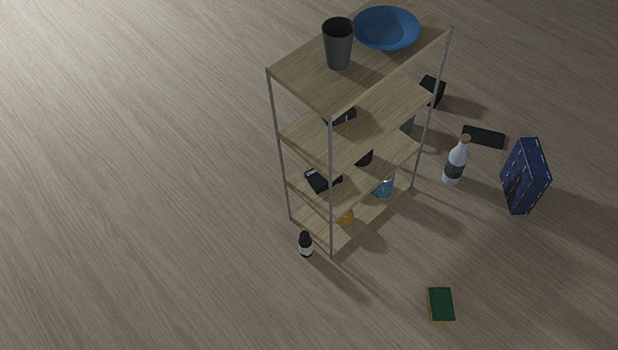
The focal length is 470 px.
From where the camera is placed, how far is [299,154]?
117.3 cm

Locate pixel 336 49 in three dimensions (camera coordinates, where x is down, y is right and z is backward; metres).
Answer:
(-0.251, 0.055, -0.945)

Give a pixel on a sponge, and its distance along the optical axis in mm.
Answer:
(441,305), 1375 mm

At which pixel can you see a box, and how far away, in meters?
(525, 176), 1.435 meters

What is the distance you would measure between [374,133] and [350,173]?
0.230 m

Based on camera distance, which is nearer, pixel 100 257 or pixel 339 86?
pixel 339 86

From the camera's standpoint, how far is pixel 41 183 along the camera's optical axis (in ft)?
5.613

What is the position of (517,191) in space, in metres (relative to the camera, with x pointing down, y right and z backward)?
(0.052, 0.659, -1.498)

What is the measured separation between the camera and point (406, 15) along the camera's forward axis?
1.069m

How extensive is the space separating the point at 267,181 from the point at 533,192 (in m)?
0.864

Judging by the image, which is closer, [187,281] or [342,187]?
[342,187]

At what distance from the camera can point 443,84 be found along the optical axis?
1780mm

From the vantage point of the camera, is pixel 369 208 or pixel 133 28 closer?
pixel 369 208

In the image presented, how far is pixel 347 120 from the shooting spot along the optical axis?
3.983ft

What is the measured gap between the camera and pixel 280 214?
159.8cm

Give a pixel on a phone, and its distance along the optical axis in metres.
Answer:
[484, 136], 1.731 metres

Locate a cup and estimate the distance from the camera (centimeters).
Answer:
(338,46), 93.8 centimeters

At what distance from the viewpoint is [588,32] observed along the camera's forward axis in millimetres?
2025

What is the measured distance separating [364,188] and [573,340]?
728 mm

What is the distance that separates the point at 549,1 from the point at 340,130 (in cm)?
154.3

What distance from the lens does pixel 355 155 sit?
3.779 feet
